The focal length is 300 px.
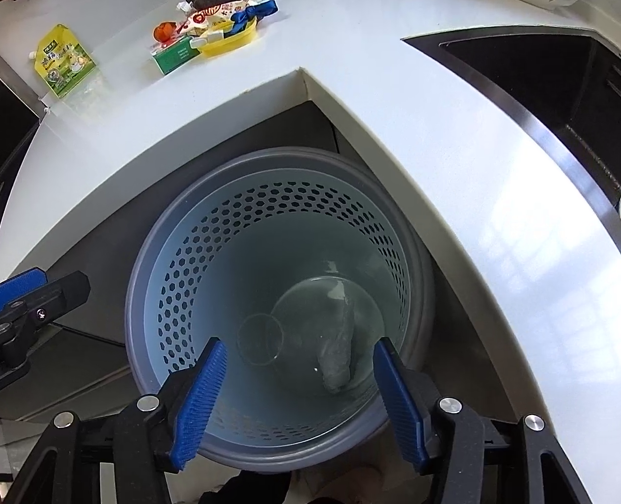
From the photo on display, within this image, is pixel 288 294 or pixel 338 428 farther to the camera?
pixel 288 294

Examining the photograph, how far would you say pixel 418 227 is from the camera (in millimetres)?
165

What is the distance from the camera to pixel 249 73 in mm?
230

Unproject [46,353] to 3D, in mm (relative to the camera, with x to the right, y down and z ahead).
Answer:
(-519, 188, 399)

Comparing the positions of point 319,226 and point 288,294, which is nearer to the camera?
point 319,226

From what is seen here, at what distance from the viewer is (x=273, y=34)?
0.26 m

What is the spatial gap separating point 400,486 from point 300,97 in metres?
0.96

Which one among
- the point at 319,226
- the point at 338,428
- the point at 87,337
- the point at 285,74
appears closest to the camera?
the point at 338,428

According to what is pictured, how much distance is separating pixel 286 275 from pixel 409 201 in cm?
31.9

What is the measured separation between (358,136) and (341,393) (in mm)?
341

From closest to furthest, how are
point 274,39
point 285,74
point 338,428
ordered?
point 338,428 < point 285,74 < point 274,39

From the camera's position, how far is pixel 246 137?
26.0 centimetres

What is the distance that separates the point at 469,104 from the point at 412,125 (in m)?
0.05

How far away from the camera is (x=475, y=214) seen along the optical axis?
0.426ft

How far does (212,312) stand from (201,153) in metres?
0.20

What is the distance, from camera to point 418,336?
0.17 metres

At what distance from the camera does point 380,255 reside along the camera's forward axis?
297 mm

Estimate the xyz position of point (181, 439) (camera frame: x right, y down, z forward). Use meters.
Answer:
(-0.034, 0.049, 0.063)

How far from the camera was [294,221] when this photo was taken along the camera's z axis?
350mm

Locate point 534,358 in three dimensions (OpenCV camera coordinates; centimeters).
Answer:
(9.6, 4.3, 9.6)

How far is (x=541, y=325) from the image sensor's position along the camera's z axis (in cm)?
10.1

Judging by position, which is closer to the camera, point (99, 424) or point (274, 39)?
point (99, 424)

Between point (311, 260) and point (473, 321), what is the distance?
0.31m
